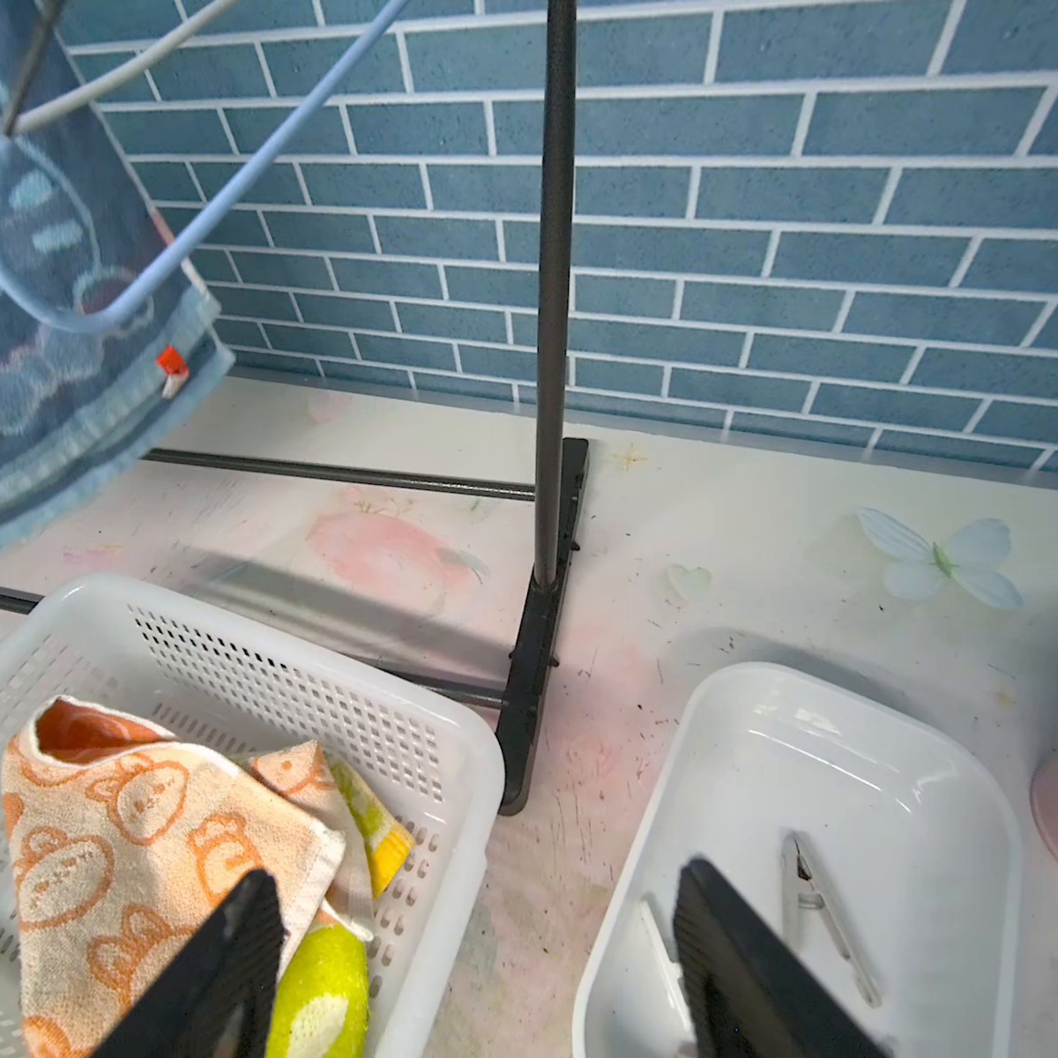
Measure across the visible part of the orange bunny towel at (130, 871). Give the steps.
Physical size ≈ 17.2 cm
Endpoints: (15, 882), (342, 853)
Size in pixels = √((342 − 15)² + (882 − 853)²) = 328 px
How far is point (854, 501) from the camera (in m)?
0.51
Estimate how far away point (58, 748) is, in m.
0.37
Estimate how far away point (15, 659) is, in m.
0.40
